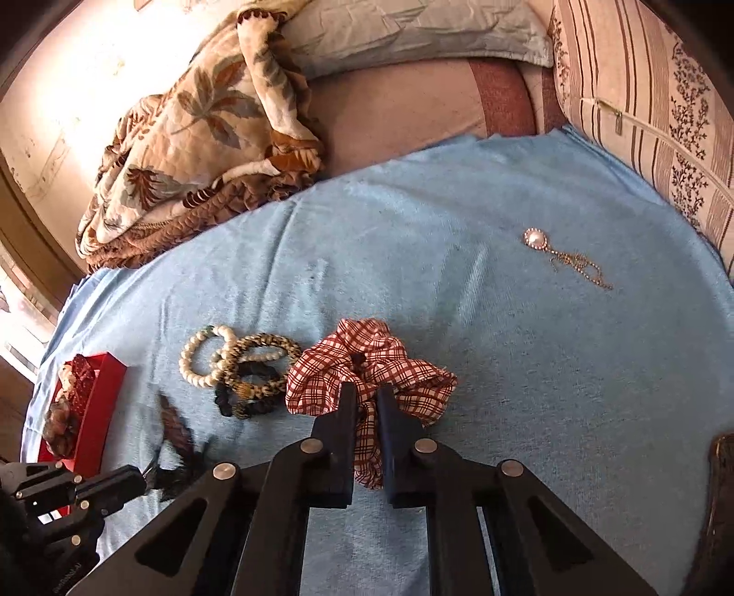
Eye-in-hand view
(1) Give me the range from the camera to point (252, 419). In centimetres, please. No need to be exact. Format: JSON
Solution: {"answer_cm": 17}
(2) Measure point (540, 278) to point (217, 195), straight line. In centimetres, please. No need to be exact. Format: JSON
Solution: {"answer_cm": 44}
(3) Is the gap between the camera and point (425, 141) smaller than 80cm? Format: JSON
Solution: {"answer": true}
